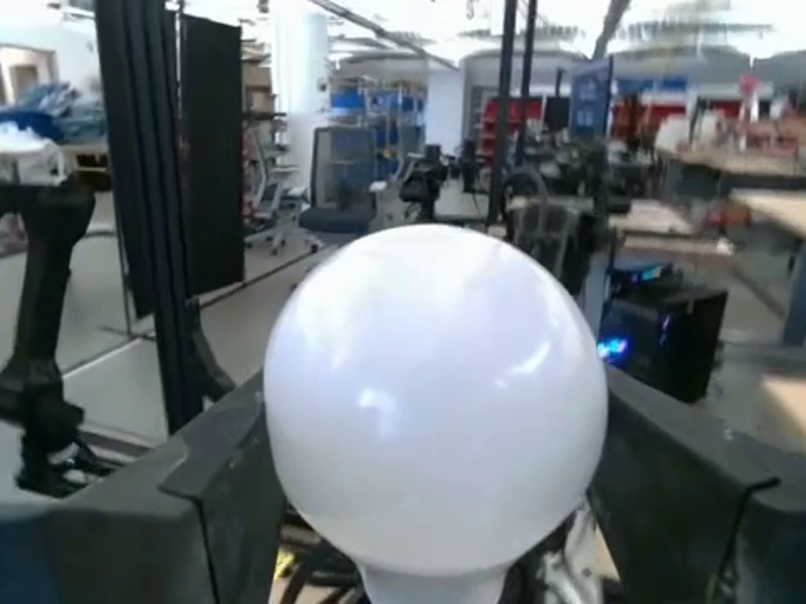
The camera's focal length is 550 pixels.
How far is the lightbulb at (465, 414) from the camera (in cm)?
8.2
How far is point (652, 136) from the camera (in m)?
3.961
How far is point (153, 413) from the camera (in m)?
2.290
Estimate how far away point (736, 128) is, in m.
3.825
